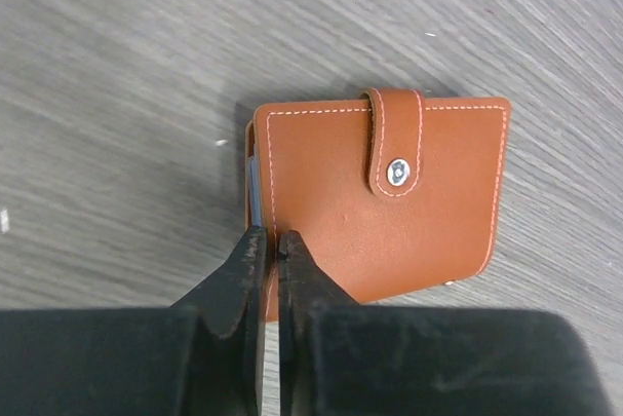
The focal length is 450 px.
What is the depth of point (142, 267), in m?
0.148
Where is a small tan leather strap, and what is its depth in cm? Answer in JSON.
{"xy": [396, 103], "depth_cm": 14.7}
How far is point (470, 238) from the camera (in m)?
0.175
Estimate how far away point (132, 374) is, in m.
0.031
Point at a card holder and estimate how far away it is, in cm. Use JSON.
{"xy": [378, 172], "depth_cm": 15.1}
